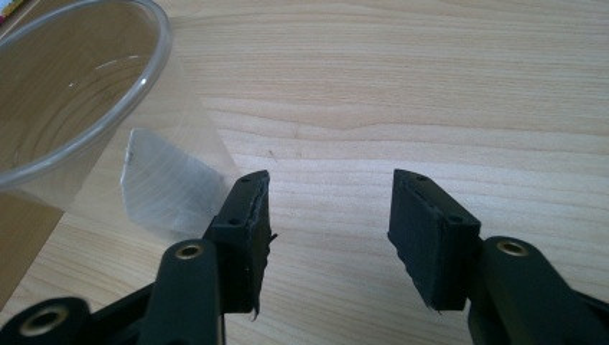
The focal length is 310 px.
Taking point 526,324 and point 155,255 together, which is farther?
point 155,255

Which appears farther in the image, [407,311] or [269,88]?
[269,88]

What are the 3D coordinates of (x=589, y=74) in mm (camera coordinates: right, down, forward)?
(145, -50, 158)

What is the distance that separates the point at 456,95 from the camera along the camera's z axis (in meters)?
0.17

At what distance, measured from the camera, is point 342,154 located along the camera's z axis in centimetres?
16.4

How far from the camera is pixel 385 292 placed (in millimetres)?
127

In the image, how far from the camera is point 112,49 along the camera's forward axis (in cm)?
20.3

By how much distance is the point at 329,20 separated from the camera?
0.22 metres

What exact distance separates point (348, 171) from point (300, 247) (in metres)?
0.04

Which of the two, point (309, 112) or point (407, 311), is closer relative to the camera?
point (407, 311)

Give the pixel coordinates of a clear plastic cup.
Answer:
(79, 108)

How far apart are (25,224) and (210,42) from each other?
0.17 m

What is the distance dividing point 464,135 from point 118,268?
0.19 m

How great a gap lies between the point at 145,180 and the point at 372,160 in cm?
10.4

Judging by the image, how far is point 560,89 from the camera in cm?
15.6

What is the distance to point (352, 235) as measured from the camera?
14.2 cm

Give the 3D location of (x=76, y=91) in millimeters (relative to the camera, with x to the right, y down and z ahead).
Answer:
(-135, -48, 184)

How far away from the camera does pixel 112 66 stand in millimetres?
205
